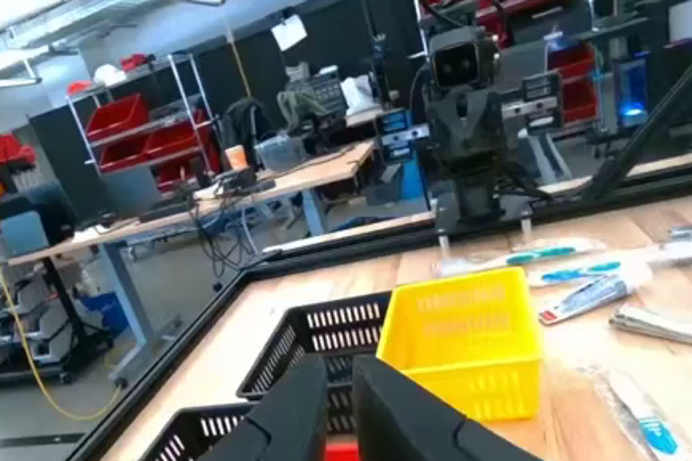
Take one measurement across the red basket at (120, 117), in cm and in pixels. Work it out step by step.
Physical span: about 59.1 cm
Opposite edges: (87, 128), (145, 106)
Apparent span = sqrt((145 - 87)^2 + (128 - 106)^2) = 62 px
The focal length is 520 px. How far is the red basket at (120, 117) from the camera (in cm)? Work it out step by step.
Distance from the camera = focal length * physical span / apparent span = 520 * 59.1 / 62 = 495.7 cm
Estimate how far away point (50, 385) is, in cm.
312.8
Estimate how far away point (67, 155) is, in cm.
502.5
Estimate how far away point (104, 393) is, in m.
2.798
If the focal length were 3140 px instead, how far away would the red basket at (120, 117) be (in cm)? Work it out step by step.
Distance from the camera = focal length * physical span / apparent span = 3140 * 59.1 / 62 = 2993.1 cm
